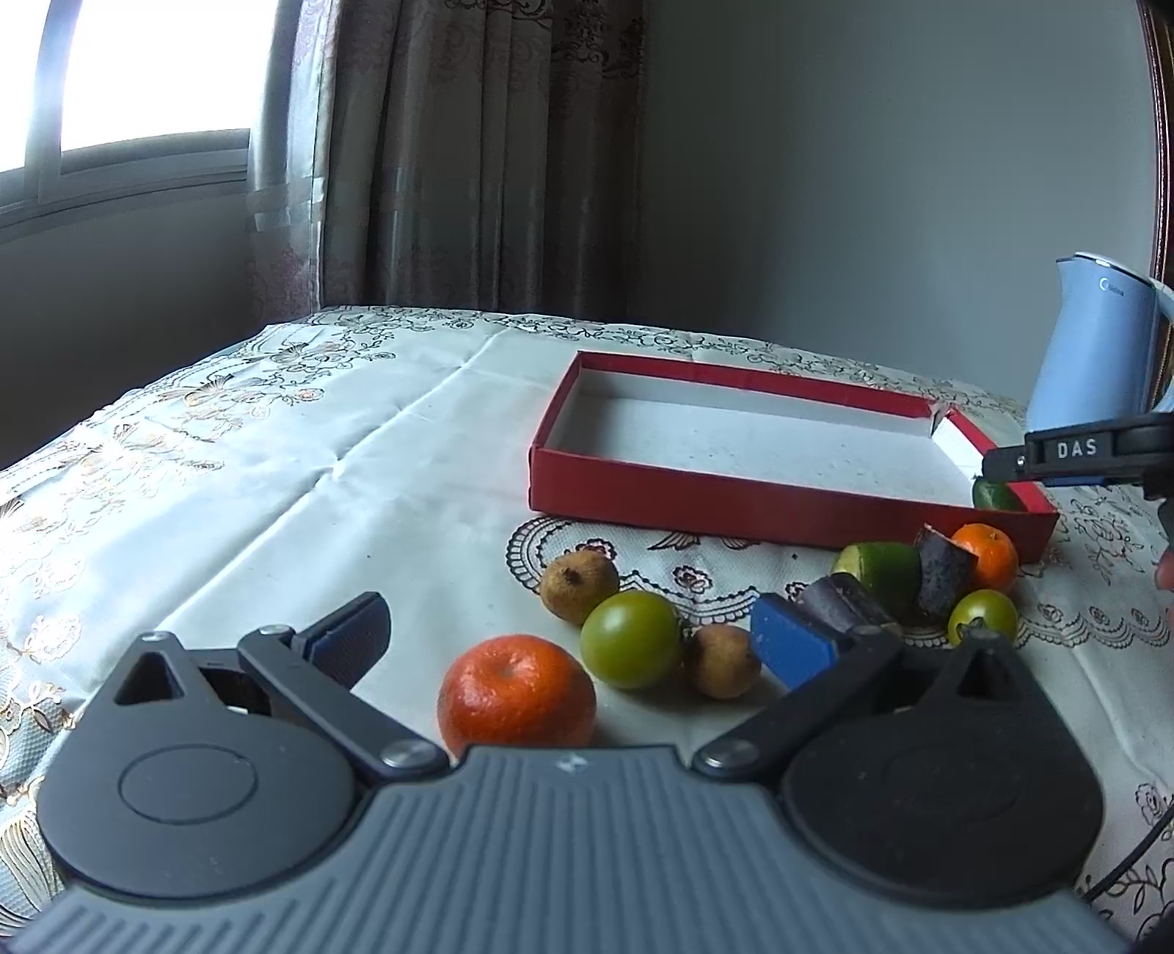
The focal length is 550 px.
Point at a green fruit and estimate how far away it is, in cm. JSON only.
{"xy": [629, 641], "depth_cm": 16.3}
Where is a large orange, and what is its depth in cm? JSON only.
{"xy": [515, 690], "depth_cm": 13.3}
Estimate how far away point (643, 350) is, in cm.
56.1
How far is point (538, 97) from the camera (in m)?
0.848
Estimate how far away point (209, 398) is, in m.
0.372
